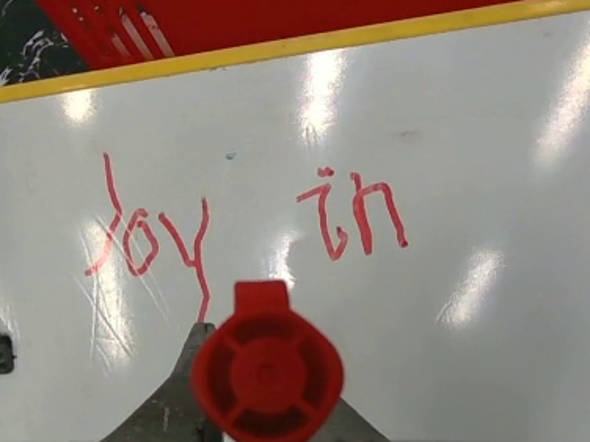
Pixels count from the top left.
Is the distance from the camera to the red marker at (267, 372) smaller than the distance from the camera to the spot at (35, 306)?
Yep.
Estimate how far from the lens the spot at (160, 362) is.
Looks like 232 mm.
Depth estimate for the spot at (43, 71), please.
567 mm or so.
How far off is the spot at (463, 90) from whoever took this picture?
210 mm or so.
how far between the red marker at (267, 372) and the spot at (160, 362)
182 mm
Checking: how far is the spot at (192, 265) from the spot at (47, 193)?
Estimated: 64 mm.
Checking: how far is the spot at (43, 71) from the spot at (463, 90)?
470 mm
